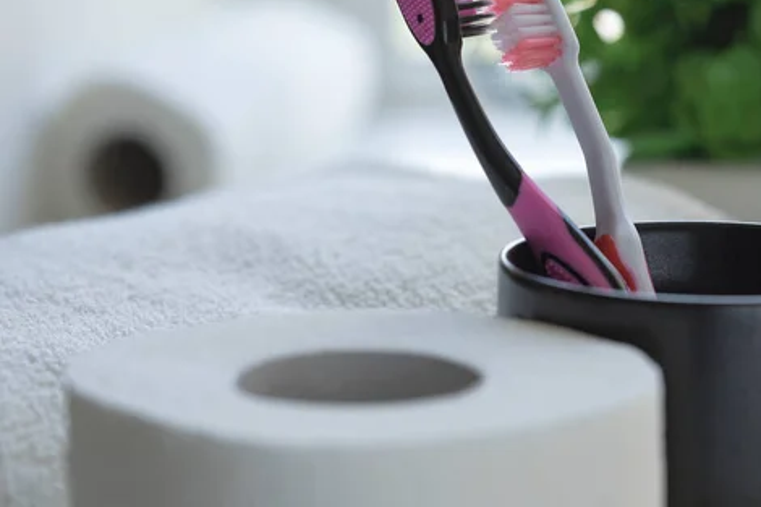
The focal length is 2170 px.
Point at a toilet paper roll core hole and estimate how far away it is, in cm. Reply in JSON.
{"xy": [358, 376], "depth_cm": 39.9}
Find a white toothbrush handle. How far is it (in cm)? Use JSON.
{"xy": [599, 167], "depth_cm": 44.4}
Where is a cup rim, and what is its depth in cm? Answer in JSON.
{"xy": [700, 297], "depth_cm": 40.8}
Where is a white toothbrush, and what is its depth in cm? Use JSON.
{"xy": [561, 59], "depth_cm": 43.4}
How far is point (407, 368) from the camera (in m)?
0.40
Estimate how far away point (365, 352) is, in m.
0.40
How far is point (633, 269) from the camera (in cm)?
44.2
